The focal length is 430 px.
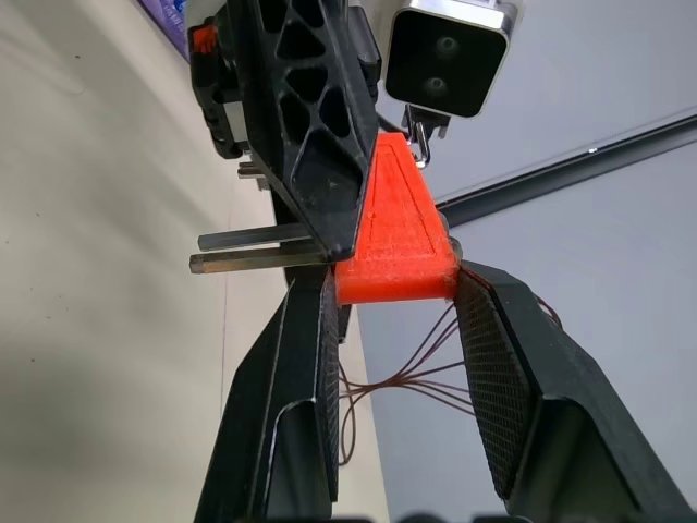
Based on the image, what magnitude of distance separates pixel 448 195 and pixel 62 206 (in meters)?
0.730

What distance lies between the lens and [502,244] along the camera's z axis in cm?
80.4

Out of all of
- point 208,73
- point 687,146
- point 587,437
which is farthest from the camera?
point 687,146

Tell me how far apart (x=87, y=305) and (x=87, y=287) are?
11 millimetres

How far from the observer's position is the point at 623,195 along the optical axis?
750 mm

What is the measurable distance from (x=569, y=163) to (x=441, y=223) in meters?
0.818

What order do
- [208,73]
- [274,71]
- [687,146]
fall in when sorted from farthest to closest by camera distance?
[687,146], [208,73], [274,71]

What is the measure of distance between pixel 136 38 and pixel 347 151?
1.317ft

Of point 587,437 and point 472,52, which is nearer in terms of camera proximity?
point 587,437

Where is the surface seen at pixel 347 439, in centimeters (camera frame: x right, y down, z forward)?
(0.5, 23.4, 55.6)

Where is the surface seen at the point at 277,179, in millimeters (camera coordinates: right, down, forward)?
(-14, -17, 88)

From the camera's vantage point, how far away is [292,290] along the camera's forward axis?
0.264 feet

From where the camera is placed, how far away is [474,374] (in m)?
0.084

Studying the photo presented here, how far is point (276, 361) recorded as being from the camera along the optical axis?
0.067m

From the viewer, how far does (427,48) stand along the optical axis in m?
0.152

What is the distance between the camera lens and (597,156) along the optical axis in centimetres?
78.7

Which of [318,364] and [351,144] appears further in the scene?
[351,144]

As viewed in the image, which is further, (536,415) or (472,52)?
(472,52)

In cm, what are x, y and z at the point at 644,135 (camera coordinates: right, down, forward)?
(54.3, -22.6, 76.7)

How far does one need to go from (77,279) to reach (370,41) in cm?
20.7

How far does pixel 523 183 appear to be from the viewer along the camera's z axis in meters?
0.820

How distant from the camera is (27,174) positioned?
0.233m

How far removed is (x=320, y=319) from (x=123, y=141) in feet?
1.035
